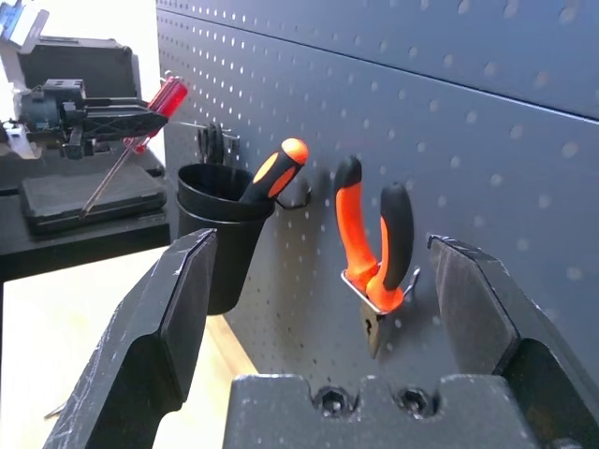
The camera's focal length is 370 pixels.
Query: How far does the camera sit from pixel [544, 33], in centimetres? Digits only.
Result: 16.0
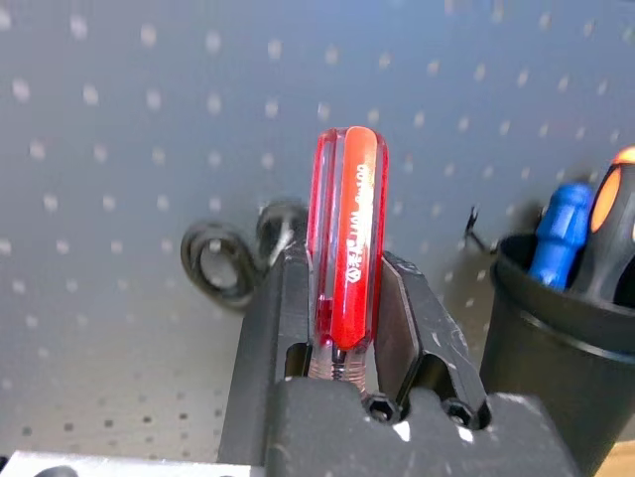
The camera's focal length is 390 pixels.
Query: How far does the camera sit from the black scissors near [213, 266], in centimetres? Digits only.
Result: 17.8
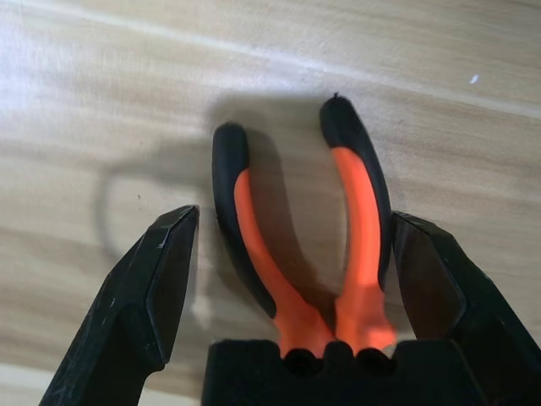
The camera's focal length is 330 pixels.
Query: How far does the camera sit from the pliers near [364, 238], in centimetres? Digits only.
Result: 11.5
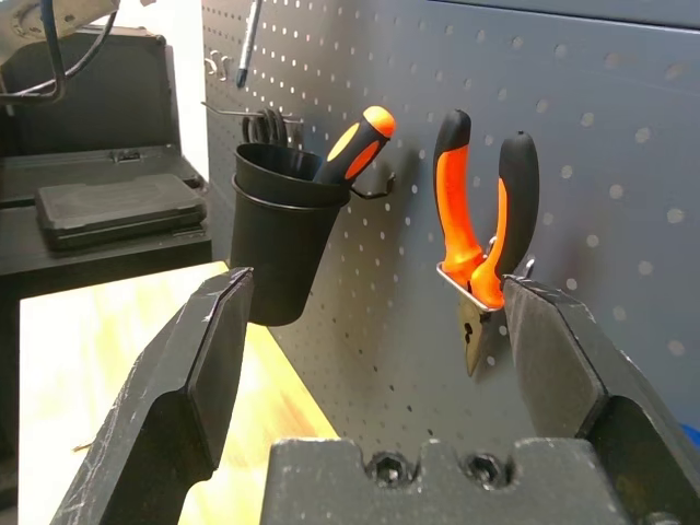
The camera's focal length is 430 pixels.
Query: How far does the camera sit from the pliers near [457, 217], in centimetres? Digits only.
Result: 22.0
